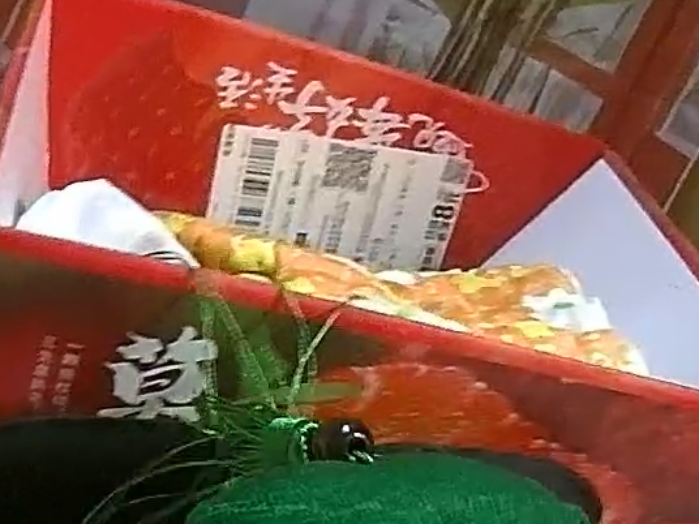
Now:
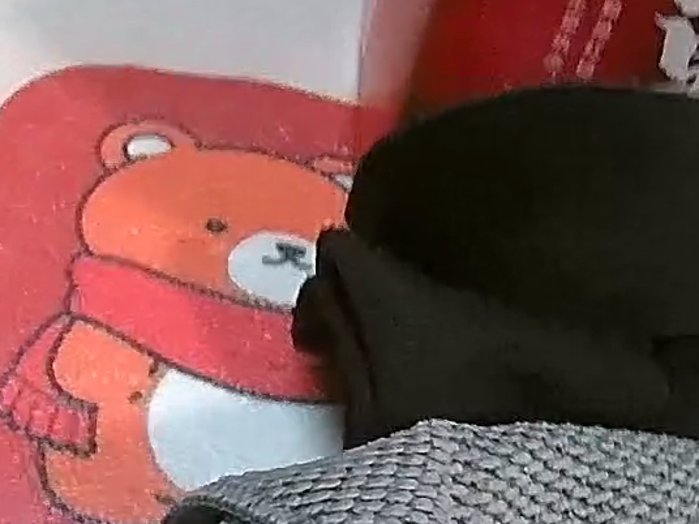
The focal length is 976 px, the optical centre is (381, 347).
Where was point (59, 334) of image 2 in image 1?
out of view
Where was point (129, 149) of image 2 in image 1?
out of view
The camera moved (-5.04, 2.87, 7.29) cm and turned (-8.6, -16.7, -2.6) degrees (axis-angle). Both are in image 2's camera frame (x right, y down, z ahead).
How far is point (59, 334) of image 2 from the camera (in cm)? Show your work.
Same point in image 1: out of view, so can't triangulate
Estimated depth ~ 20.6 cm
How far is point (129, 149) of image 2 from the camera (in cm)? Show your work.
Same point in image 1: out of view, so can't triangulate
Estimated depth ~ 25.3 cm
